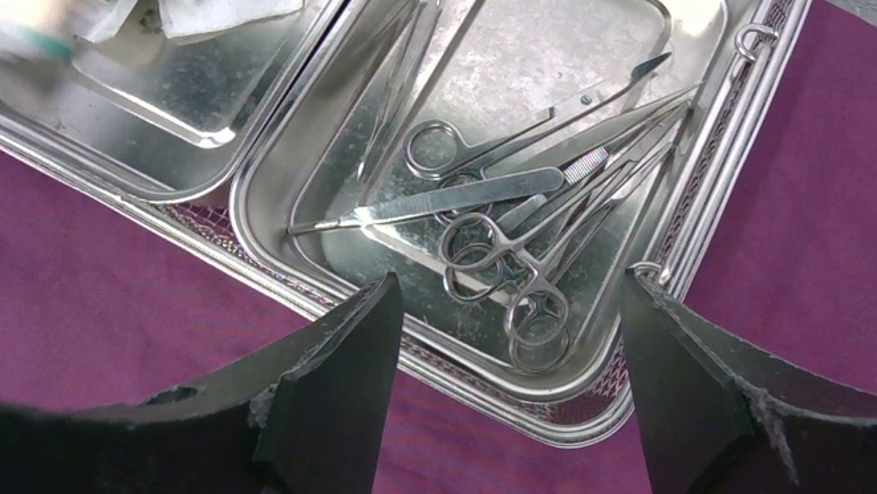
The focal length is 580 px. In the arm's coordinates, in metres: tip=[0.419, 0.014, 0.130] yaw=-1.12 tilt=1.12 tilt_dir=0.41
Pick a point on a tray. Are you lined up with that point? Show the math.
Tray: at (149, 124)
Going straight down, the gripper lands at: (492, 317)
Error right in the image ~ -0.160 m
Error up in the image ~ 0.087 m
Image right, in the arm's axes = (cos(yaw), sin(yaw)) = (cos(-1.12), sin(-1.12)) = (0.436, -0.900)
Image up, in the arm's axes = (-sin(yaw), cos(yaw)) = (0.900, 0.436)
Move = error right * image right + error up * image up = -0.160 * (0.436, -0.900) + 0.087 * (0.900, 0.436) = (0.009, 0.182) m
Target = tip + move = (0.419, 0.014) + (0.009, 0.182) = (0.428, 0.196) m
Length of the move = sqrt(0.009**2 + 0.182**2) = 0.182 m
Lined up (within 0.02 m)? 0.182 >= 0.02, so no
